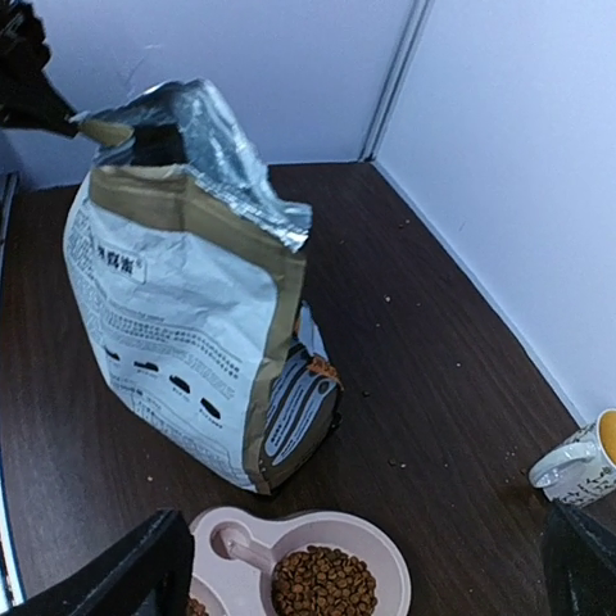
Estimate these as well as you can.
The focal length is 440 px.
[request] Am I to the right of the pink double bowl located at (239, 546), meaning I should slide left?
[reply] yes
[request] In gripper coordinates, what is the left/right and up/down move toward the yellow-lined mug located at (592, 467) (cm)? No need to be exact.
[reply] The alignment correction needed for the yellow-lined mug located at (592, 467) in the gripper's frame is 25 centimetres to the right and 24 centimetres down.
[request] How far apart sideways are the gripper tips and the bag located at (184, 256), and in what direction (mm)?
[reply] Something like 88 millimetres to the left.
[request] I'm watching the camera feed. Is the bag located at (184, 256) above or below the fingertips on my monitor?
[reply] In the picture, the bag located at (184, 256) is above the fingertips.
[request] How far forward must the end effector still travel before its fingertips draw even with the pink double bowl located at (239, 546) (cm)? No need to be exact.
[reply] Looks like 15 centimetres.
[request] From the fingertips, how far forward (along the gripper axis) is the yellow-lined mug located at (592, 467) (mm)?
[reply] Looks like 238 millimetres.
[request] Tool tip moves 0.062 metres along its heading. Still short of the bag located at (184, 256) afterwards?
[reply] yes
